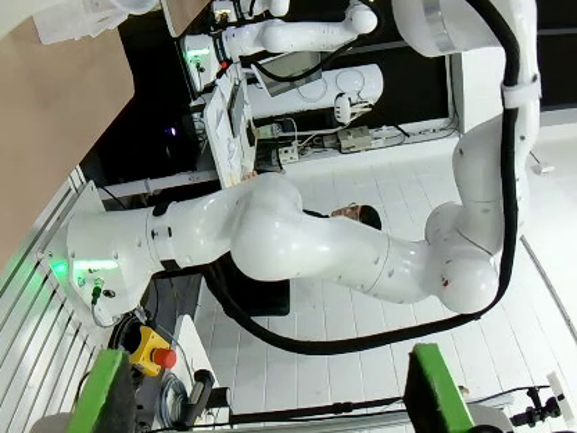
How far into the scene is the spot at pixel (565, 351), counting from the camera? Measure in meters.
About 2.663 m
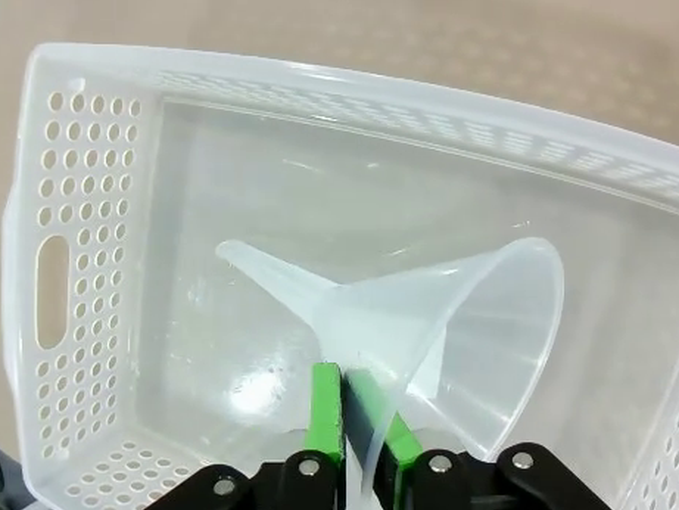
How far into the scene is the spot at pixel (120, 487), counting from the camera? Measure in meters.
About 0.240 m
